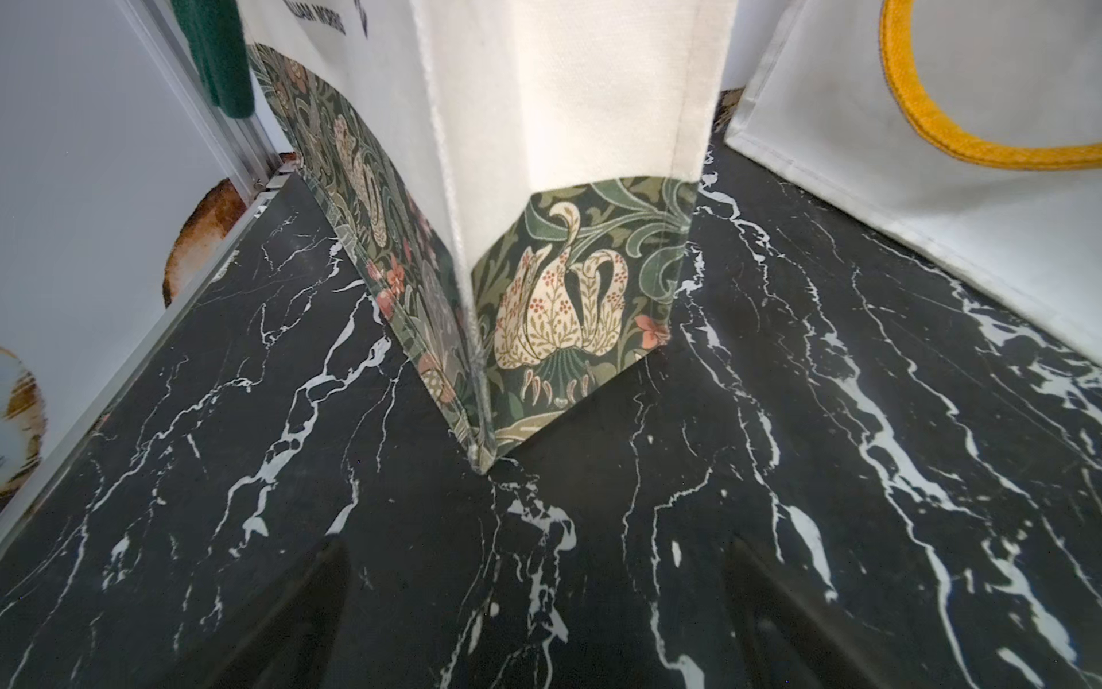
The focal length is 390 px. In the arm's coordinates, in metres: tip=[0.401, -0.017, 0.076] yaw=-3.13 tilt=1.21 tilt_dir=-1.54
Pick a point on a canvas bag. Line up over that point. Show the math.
Canvas bag: pixel (495, 130)
Spot straight below the gripper: (545, 605)
Offset right in the image ≈ -0.008 m
Offset up in the image ≈ 0.074 m
Image right, in the arm's axes = (cos(yaw), sin(yaw)) = (cos(-3.13), sin(-3.13)) = (-1.000, -0.012)
Image up, in the arm's axes = (-sin(yaw), cos(yaw)) = (0.012, -1.000)
Move = offset right × image right + offset up × image up = -0.008 × (-1.000, -0.012) + 0.074 × (0.012, -1.000) = (0.009, -0.074) m
Target = tip + move = (0.401, -0.017) + (0.009, -0.074) = (0.410, -0.091) m
Distance to move = √(0.009² + (-0.074)²) = 0.075 m
Already lined up (within 0.02 m)? 0.075 ≥ 0.02, so no
